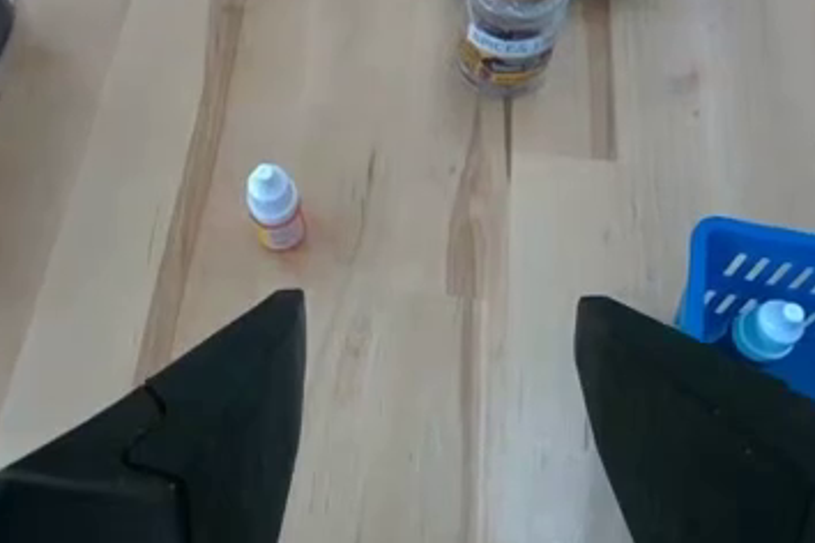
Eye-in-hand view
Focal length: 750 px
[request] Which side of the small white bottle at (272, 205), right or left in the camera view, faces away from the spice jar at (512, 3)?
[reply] left
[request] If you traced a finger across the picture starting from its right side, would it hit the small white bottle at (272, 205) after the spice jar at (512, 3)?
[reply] yes
